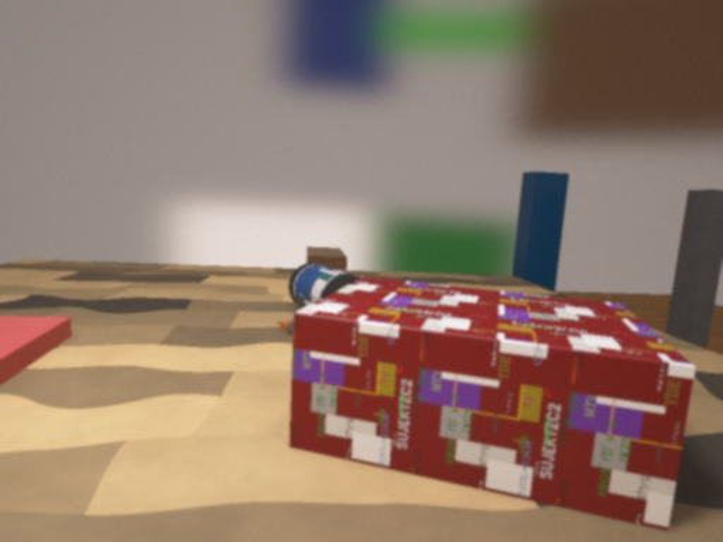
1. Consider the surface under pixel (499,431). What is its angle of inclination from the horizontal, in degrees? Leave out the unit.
90
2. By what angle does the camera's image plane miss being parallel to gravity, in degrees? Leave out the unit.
9
